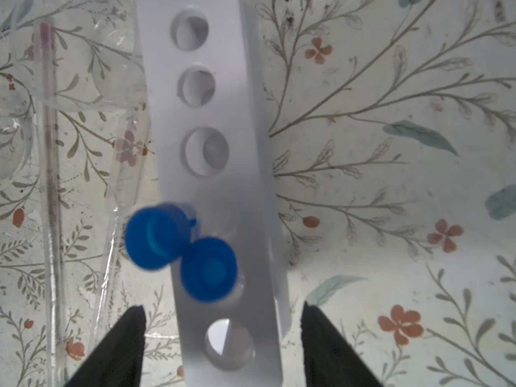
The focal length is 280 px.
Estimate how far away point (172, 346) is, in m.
0.157
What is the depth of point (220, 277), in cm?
6.1
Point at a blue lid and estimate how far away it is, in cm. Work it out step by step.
Pixel: (208, 270)
Edge pixels: (208, 237), (208, 301)
Apparent span = 301 - 237 = 64 px
Physical span: about 1.3 cm
Depth = focal length * physical span / apparent span = 280 * 1.3 / 64 = 5.7 cm
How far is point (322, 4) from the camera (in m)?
0.137
